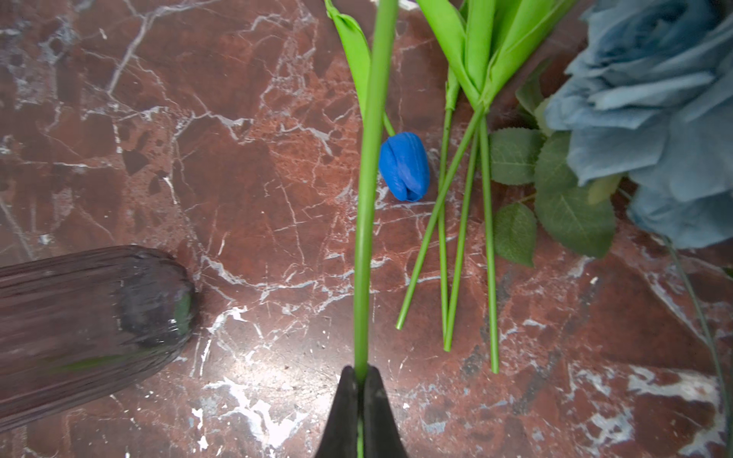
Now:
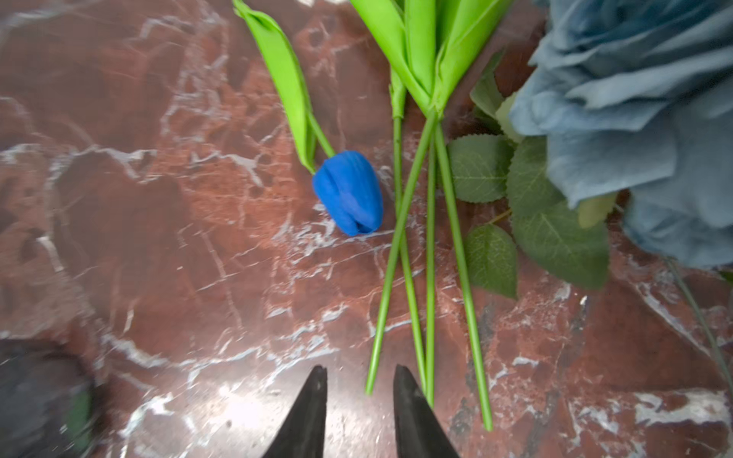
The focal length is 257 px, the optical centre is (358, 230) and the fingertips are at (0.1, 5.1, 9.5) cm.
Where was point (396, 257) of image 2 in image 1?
[434, 224]
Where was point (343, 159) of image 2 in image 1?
[402, 137]
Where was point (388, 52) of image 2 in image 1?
[448, 54]
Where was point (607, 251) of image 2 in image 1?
[615, 233]
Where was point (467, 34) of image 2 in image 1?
[518, 44]
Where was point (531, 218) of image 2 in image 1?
[552, 198]
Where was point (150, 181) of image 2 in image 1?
[247, 143]
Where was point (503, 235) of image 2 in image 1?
[527, 211]
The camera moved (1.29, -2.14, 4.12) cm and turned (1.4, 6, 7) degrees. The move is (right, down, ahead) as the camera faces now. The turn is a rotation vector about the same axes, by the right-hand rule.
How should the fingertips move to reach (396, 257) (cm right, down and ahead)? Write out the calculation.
Same point in image 1: (434, 224)
Lens distortion: small
Without the rotation = (434, 224) rotated by (-1.4, -6, -7) degrees = (405, 223)
Parallax in y = 223 - 257 = -34 px
Pixels from centre = 223 - 230 = -7 px
Depth = (focal length · move down - pixels from centre · move ahead) / parallax = (257 · (-2.14) - (-7) · 4.12) / (-34) = (-549.98 - (-28.84)) / (-34) = -521.14 / (-34) = 15.3 cm
Right of the camera = (x - centre x) · depth / focal length = (396 - 358) · 15.3 / 257 = 2.3 cm
Down from the camera = (y - centre y) · depth / focal length = (257 - 230) · 15.3 / 257 = 1.6 cm
From the fingertips = (right, down, depth) - fingertips = (2.3, 1.6, 15.3) - (0.1, 5.1, 9.5) = (2.2, -3.5, 5.8) cm
Between the fingers? no
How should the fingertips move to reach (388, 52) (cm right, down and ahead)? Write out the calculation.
Same point in image 1: (448, 54)
Lens distortion: small
Without the rotation = (448, 54) rotated by (-1.4, -6, -7) degrees = (397, 60)
Parallax in x = 397 - 388 = 9 px, too small to triangulate
Depth ≈ 14.4 cm
Right of the camera ≈ 1.7 cm
Down from the camera ≈ -9.3 cm
From the fingertips = (right, down, depth) - fingertips = (1.7, -9.3, 14.4) - (0.1, 5.1, 9.5) = (1.6, -14.4, 4.9) cm
Between the fingers? no
